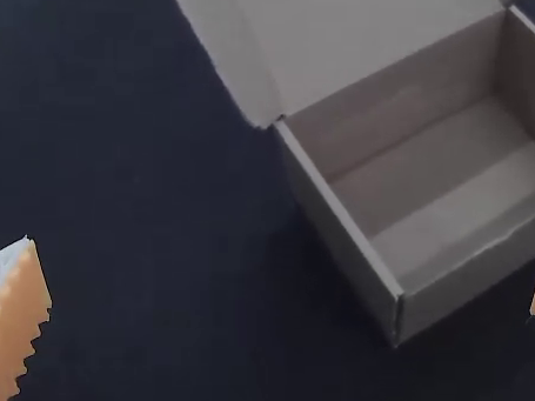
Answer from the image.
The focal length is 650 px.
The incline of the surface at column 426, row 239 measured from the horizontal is 0 degrees.
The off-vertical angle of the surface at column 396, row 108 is 1 degree.
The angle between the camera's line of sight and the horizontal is 60 degrees.
